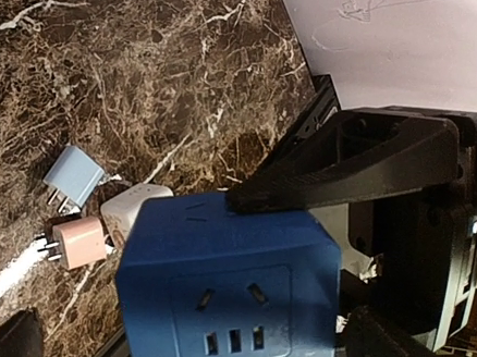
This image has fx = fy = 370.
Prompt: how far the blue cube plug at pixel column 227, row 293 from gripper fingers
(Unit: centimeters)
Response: 1.6 centimeters

